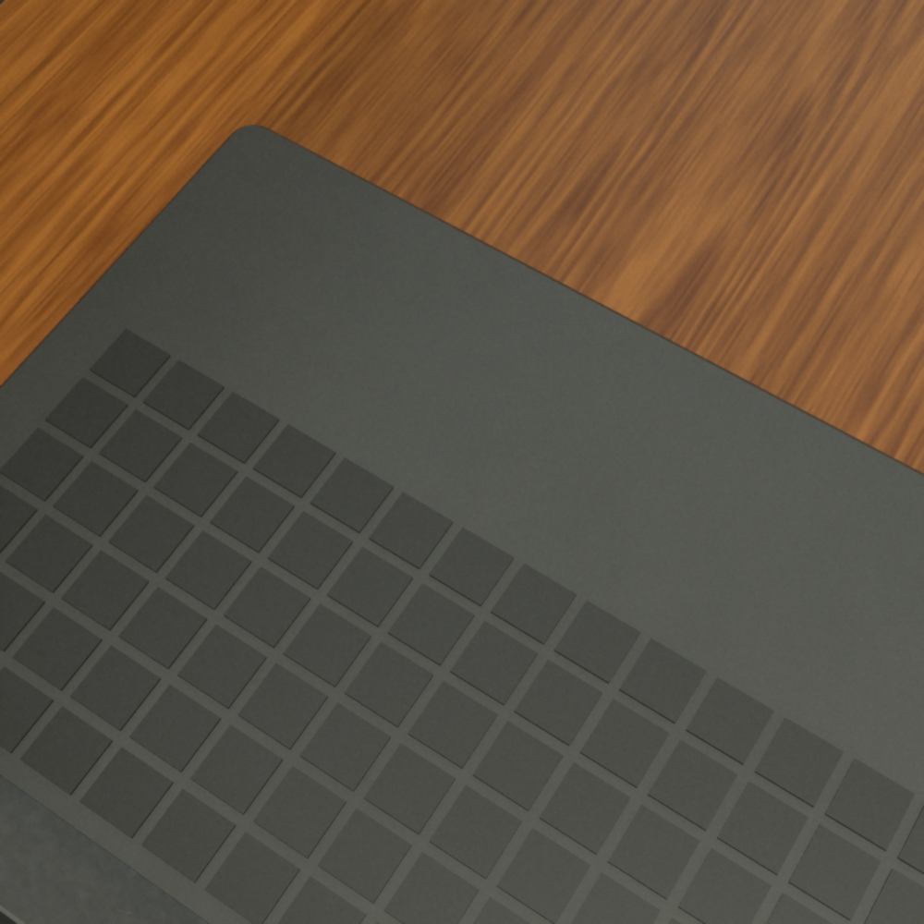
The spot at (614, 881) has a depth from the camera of 33.6 centimetres.
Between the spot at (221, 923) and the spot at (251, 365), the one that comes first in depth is the spot at (221, 923).
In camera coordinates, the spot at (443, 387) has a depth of 39.8 centimetres.
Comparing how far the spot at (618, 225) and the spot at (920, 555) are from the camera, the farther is the spot at (618, 225).
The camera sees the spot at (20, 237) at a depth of 43.7 centimetres.
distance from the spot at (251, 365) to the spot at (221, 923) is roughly 15.1 centimetres
